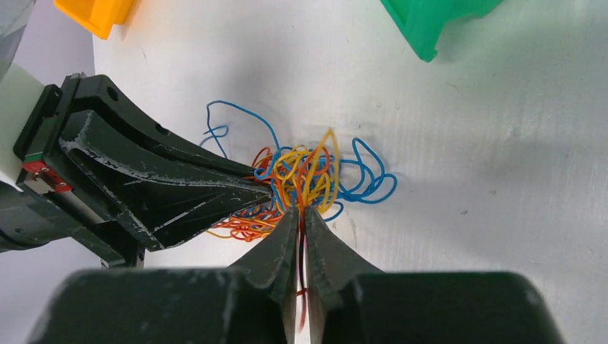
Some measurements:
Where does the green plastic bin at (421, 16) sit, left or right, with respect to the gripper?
right
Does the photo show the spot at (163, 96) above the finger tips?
yes
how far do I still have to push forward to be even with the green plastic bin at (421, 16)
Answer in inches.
1.6
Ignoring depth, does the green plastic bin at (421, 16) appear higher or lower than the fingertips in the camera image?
higher
